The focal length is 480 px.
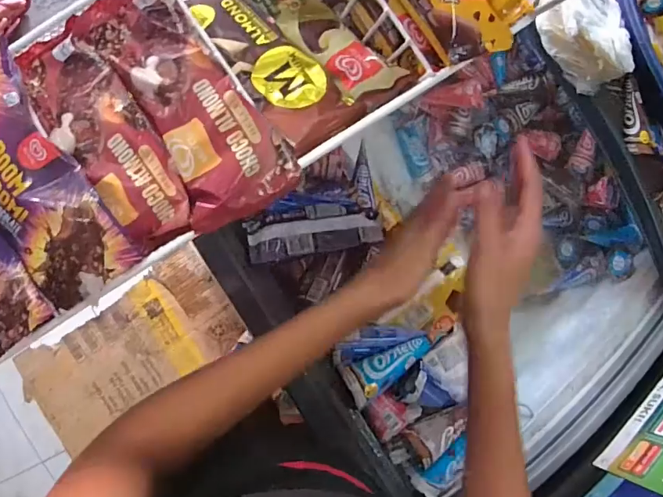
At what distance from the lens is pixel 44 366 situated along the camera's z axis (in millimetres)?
1184

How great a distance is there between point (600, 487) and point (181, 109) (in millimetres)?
587

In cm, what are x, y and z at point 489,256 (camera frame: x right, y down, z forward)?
(11.9, 0.6, 34.6)

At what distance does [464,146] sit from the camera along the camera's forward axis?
0.89 m

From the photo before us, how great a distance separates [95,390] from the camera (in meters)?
1.19

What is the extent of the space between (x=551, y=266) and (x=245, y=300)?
2.063ft

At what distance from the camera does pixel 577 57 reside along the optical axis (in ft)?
1.73

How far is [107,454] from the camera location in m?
0.27

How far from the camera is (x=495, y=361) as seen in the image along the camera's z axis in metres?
0.34

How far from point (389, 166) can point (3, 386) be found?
4.076ft

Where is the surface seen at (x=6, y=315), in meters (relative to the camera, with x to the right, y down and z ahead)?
(-0.184, 0.042, 0.229)

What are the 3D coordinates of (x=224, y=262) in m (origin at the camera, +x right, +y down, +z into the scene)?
(-0.113, 0.015, 0.500)

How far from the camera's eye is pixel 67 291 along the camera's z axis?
249mm

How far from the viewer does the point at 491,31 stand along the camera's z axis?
0.31 meters

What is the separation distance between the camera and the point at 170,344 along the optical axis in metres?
1.24
